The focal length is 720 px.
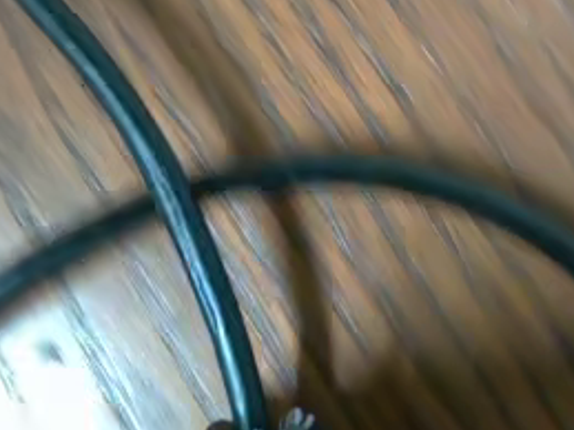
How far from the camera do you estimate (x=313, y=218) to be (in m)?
0.101

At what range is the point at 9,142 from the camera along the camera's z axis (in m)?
0.103

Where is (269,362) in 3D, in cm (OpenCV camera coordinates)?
(-0.3, 2.1, 10.0)

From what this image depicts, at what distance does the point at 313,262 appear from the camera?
0.100 m

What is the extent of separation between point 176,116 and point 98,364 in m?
0.037

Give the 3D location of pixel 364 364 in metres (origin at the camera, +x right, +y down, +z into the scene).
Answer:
(0.011, 0.021, 0.099)

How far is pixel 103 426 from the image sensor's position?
0.100m

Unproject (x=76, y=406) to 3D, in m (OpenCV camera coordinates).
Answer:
(-0.030, 0.027, 0.100)

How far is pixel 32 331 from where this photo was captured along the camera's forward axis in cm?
10.1

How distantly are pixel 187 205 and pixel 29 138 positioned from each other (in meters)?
0.028

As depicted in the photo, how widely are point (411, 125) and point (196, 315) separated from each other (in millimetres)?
40

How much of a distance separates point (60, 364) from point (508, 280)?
2.50 inches

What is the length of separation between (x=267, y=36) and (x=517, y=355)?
56mm

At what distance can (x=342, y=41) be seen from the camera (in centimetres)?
10.2

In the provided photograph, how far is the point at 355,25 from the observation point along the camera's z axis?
0.102 m

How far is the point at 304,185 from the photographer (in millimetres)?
101

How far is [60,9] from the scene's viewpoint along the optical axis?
99 millimetres

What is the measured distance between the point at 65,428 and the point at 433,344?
0.174 ft
